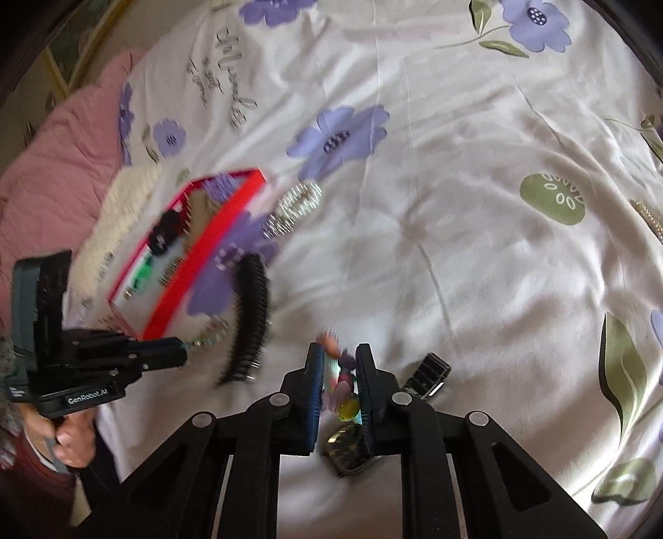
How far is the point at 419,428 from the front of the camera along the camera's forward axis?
0.064 metres

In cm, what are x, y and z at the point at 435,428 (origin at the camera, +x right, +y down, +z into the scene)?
(3.0, 4.3, 6.4)

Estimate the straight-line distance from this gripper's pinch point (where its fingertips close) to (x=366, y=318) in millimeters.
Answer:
47

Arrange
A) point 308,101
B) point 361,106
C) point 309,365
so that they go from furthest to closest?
point 308,101, point 361,106, point 309,365

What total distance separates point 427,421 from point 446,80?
45.6 cm

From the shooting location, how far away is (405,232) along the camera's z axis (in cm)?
20.2

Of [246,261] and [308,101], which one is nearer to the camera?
[246,261]

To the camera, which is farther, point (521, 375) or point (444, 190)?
point (444, 190)

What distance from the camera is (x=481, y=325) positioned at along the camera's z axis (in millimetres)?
137

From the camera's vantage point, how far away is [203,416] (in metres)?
0.066

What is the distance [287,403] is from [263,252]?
0.211m

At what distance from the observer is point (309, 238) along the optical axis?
0.795 feet

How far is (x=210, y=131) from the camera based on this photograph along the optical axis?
1.556ft

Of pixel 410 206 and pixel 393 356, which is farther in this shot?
pixel 410 206

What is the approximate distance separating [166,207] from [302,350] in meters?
0.516

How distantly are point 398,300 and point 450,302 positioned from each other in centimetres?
3.5

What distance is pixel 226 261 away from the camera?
0.943 ft

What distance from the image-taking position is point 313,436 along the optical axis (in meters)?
0.067

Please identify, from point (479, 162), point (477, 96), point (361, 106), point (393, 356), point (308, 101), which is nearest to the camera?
point (393, 356)

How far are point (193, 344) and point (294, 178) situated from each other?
262mm

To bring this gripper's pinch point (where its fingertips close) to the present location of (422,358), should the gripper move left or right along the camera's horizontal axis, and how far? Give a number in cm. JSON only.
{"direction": "right", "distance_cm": 5.0}

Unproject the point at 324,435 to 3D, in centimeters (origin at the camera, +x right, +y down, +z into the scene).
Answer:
(-0.7, 8.9, 13.3)

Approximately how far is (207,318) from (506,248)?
11.10 inches

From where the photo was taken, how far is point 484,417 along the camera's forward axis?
0.217 feet

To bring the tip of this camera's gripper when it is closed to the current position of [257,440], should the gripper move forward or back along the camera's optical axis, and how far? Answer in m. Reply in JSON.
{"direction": "back", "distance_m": 0.070}

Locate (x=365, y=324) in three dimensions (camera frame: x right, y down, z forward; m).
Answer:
(0.019, 0.026, 0.168)

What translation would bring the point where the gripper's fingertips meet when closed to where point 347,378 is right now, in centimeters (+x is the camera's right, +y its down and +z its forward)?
(0.4, 0.7, -1.5)
